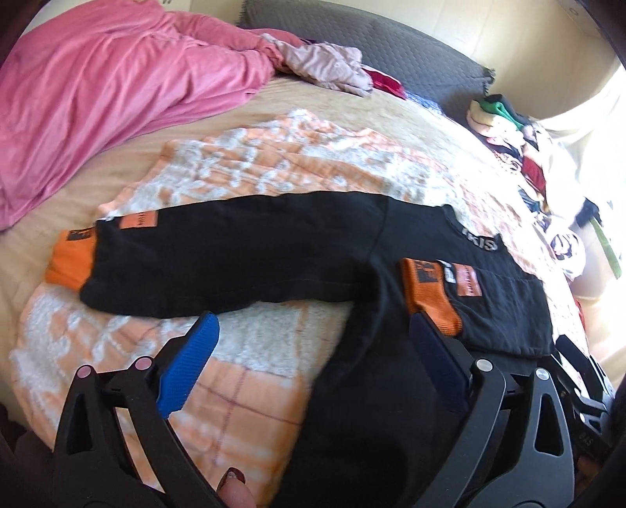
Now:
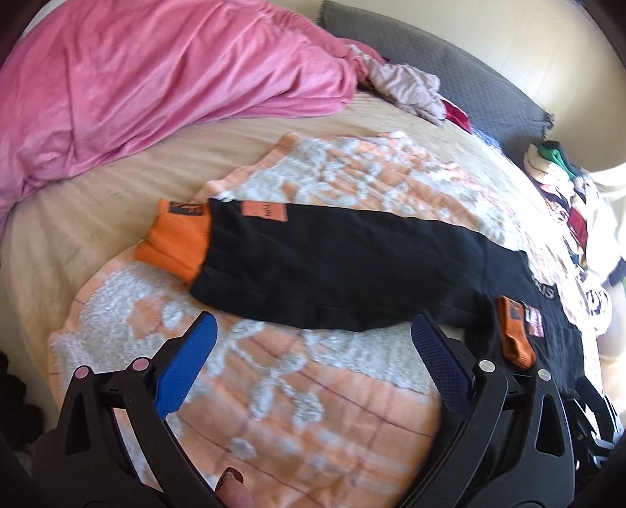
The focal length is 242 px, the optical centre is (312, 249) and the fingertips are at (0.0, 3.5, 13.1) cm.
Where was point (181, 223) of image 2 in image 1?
[73, 247]
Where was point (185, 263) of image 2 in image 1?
[75, 279]
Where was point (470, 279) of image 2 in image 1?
[351, 247]
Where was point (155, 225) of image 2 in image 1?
[54, 253]
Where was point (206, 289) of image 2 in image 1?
[88, 296]
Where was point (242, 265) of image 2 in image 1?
[114, 272]
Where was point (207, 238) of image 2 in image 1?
[92, 255]
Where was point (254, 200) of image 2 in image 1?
[134, 213]
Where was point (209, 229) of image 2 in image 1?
[94, 248]
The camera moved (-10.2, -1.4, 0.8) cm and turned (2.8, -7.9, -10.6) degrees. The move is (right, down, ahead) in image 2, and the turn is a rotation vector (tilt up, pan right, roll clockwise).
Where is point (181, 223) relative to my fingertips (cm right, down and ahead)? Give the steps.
Same point in image 1: (73, 247)
Lens distortion: too large to triangulate
Depth: about 16.2 cm
Right of the camera: about -9.8 cm
Down from the camera: about -1.9 cm
From the fingertips = (right, down, depth) - fingertips = (-9.8, -1.9, 16.2) - (0.0, 3.5, 13.1) = (-9.8, -5.4, 3.1) cm
Between the fingers? no
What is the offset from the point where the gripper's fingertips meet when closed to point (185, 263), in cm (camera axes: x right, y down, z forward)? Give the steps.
Same point in image 1: (75, 279)
Lens distortion: too large to triangulate
Depth: about 14.9 cm
Right of the camera: about -8.7 cm
Down from the camera: about 1.0 cm
From the fingertips = (right, down, depth) - fingertips = (-8.7, 1.0, 14.9) - (0.0, 3.5, 13.1) = (-8.7, -2.5, 1.8) cm
Between the fingers? no
